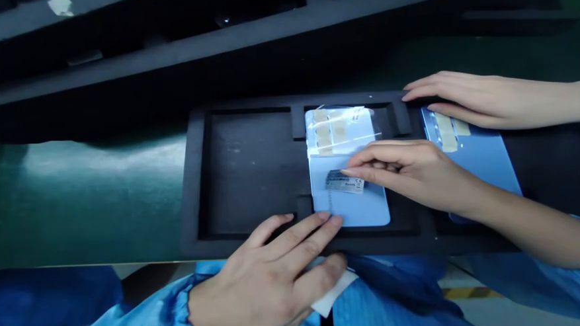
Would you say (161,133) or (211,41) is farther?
(161,133)

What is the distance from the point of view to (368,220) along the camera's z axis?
23.2 cm

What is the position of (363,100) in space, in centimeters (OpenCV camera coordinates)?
(8.6, -9.6, 22.4)

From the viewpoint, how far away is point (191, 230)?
9.20 inches

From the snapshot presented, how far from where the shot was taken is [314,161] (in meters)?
0.24

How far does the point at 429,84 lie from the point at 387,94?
44mm

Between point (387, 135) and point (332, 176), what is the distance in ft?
0.33

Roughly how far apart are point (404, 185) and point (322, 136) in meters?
0.10

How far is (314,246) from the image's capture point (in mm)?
199

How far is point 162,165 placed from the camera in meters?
0.27

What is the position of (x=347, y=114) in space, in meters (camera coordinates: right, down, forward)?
(0.069, -0.076, 0.236)

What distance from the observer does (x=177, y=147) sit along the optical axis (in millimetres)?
270

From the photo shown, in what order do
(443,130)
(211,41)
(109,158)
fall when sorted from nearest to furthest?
1. (211,41)
2. (443,130)
3. (109,158)

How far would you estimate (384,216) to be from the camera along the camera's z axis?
0.758 feet

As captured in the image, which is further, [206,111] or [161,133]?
[161,133]

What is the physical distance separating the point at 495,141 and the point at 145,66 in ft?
1.14

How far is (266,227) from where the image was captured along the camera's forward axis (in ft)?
0.69

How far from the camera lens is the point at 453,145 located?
0.742ft

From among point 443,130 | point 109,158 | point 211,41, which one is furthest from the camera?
point 109,158

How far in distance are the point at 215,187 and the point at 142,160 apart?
114 millimetres

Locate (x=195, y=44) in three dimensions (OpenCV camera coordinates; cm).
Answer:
(-6.4, -10.5, 12.2)

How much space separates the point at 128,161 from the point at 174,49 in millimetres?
225
